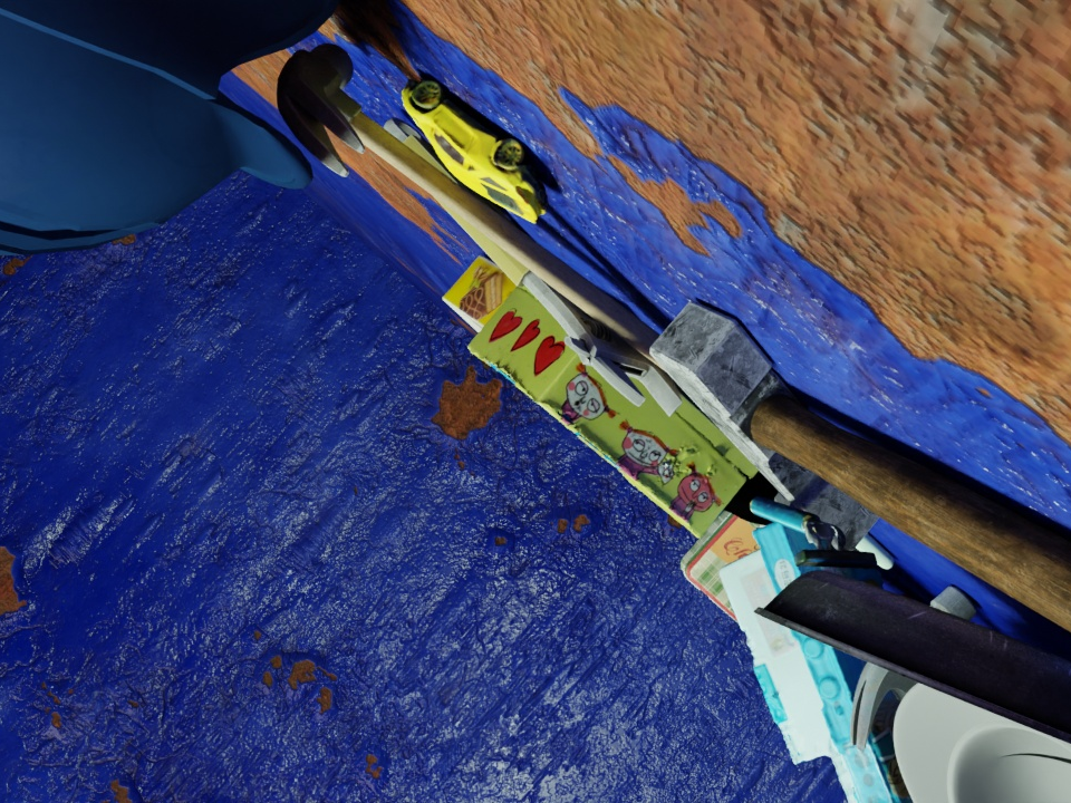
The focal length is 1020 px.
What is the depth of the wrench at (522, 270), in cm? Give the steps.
Edge pixels: (382, 127), (670, 413)
Physical size across the view ≈ 26.0 cm
Size in the image = √((670 - 382)² + (413 - 127)²) = 406 px
Distance from the camera = focal length · physical size / size in the image = 1020 · 26.0 / 406 = 65.3 cm
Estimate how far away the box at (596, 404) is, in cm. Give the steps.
Edge pixels: (497, 307), (733, 501)
Physical size across the view ≈ 23.4 cm
Size in the image = √((733 - 497)² + (501 - 307)²) = 306 px
Distance from the camera = focal length · physical size / size in the image = 1020 · 23.4 / 306 = 78.0 cm
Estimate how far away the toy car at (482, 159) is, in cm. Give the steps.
Edge pixels: (401, 98), (545, 203)
Physical size across the view ≈ 9.5 cm
Size in the image = √((545 - 401)² + (203 - 98)²) = 178 px
Distance from the camera = focal length · physical size / size in the image = 1020 · 9.5 / 178 = 54.4 cm
